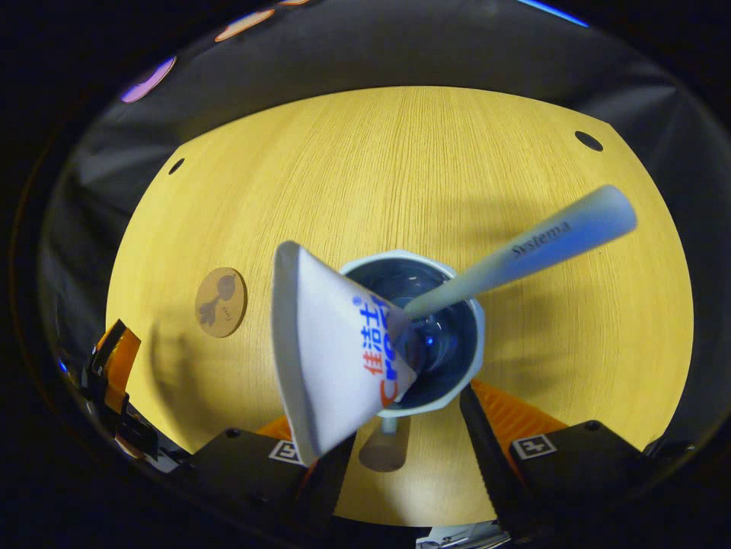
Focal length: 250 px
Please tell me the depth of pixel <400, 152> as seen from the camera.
About 243 millimetres.
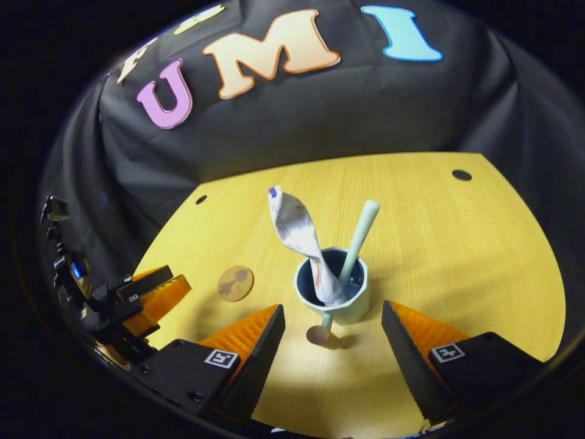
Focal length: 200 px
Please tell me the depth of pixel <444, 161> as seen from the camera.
About 388 millimetres.
